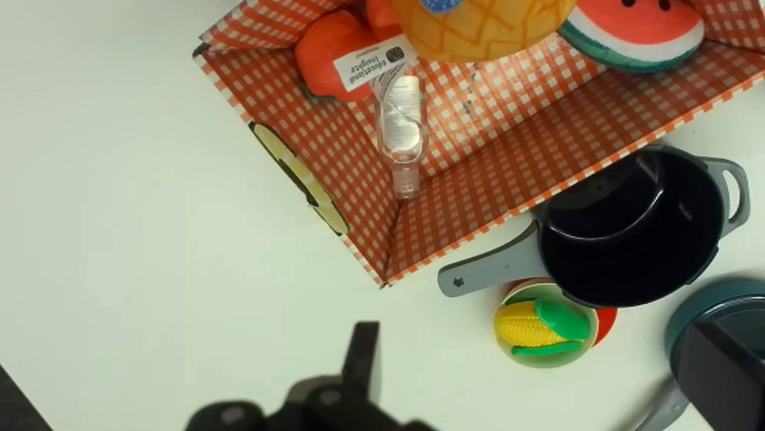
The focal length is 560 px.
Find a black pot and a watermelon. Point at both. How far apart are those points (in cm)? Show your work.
Black pot: pixel (630, 255), depth ≈ 41.9 cm
Watermelon: pixel (638, 31), depth ≈ 31.4 cm
Offset in the image plane ≈ 12.7 cm
Depth offset = 41.9 − 31.4 = 10.5 cm
Total distance = √(offset in the image plane² + depth offset²) = √(12.7² + 10.5²) = 16.5 cm
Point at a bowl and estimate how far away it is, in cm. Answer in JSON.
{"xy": [543, 361], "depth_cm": 45.2}
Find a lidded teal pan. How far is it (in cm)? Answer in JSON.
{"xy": [758, 324], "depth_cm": 44.7}
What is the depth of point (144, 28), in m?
0.40
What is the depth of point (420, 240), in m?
0.37
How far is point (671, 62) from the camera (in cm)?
32.2
